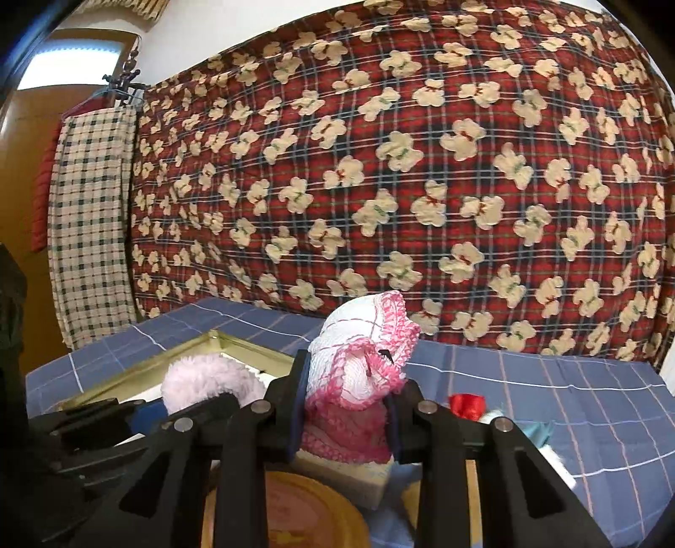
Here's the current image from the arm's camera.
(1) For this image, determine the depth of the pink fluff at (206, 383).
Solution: 112 mm
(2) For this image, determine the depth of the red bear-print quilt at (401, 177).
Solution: 384 mm
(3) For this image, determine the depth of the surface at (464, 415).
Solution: 187 mm
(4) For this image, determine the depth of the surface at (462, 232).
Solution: 380 mm
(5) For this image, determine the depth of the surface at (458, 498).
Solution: 40 mm
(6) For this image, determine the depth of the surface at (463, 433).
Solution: 65 mm
